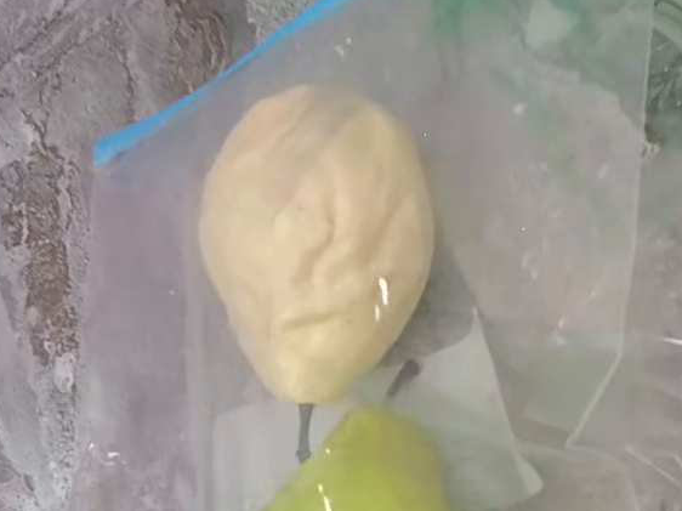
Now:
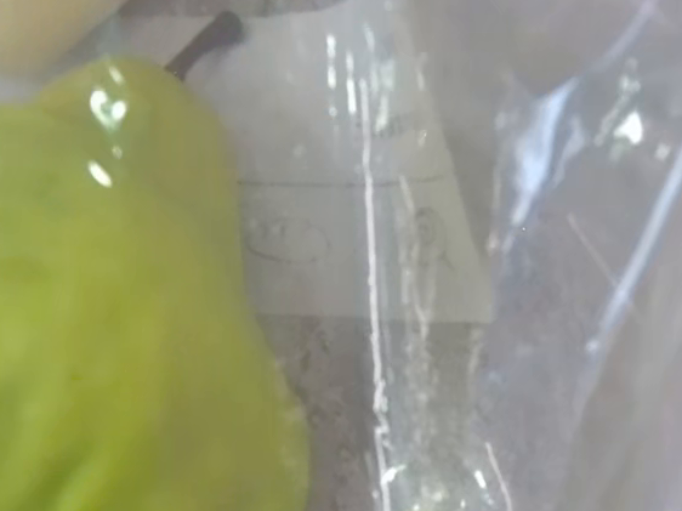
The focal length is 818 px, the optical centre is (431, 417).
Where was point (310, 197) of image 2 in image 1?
[470, 449]
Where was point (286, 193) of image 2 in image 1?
[458, 450]
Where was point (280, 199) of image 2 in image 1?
[455, 454]
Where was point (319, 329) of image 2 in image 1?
out of view
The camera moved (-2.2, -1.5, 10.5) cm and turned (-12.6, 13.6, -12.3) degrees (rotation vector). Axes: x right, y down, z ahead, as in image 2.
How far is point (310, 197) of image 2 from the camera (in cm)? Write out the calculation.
Same point in image 1: (470, 449)
Lens distortion: small, but non-square pixels can throw off triangulation
Depth ≈ 14.1 cm
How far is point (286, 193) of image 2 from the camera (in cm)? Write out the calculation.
Same point in image 1: (458, 450)
Lens distortion: small, but non-square pixels can throw off triangulation
Depth ≈ 14.2 cm
